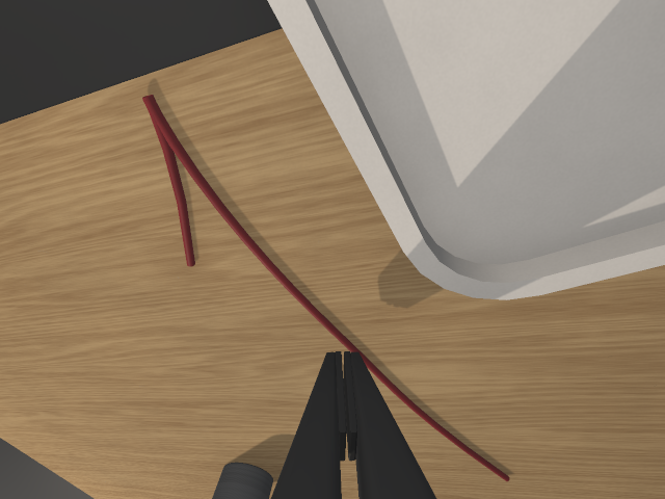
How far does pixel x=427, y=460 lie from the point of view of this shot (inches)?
Maybe 8.2 inches.
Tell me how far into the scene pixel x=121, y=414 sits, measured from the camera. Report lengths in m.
The camera is 0.236 meters from pixel x=121, y=414.
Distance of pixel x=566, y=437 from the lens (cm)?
It's about 17.2 centimeters away.
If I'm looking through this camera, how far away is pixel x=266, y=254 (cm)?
13.2 centimeters, roughly.
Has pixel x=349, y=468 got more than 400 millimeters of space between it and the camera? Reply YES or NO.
NO
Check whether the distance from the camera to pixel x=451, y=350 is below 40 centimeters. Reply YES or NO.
YES
